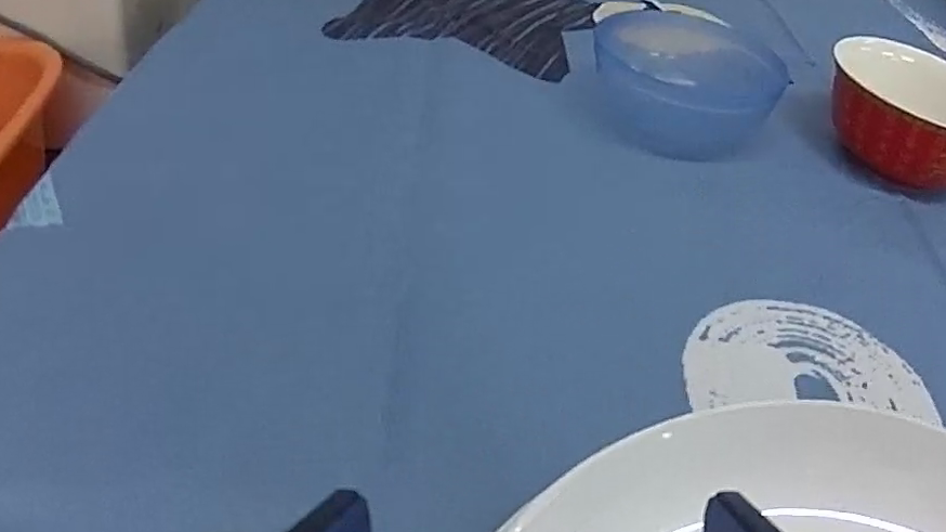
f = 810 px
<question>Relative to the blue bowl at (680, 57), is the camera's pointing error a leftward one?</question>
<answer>yes</answer>
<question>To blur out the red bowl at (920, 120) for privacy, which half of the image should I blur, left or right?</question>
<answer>right</answer>
